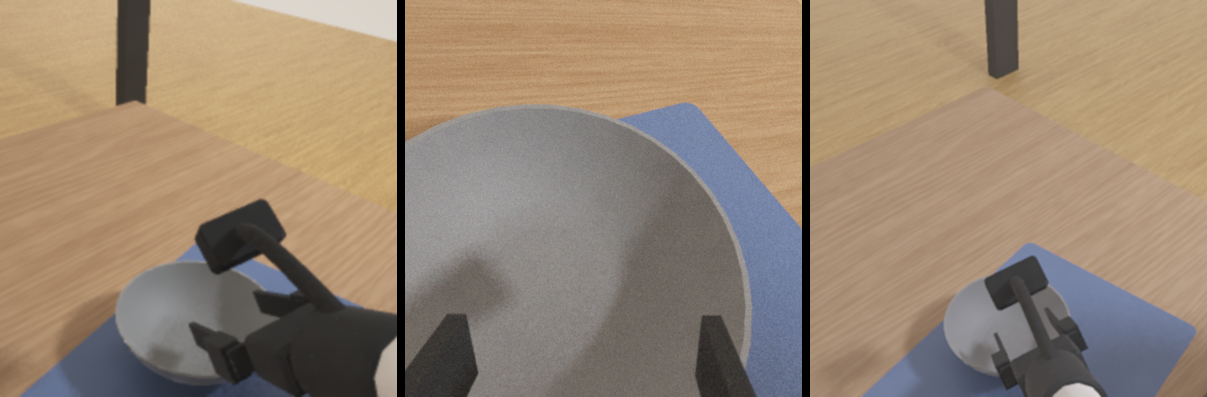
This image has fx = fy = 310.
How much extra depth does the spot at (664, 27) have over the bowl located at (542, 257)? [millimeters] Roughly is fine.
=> approx. 163 millimetres
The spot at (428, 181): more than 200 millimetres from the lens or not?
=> no
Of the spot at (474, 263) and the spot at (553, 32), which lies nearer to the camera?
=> the spot at (474, 263)
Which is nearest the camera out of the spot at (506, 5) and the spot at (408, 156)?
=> the spot at (408, 156)
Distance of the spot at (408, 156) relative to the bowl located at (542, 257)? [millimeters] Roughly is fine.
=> approx. 79 millimetres
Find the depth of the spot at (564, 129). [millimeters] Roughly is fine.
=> approx. 175 millimetres
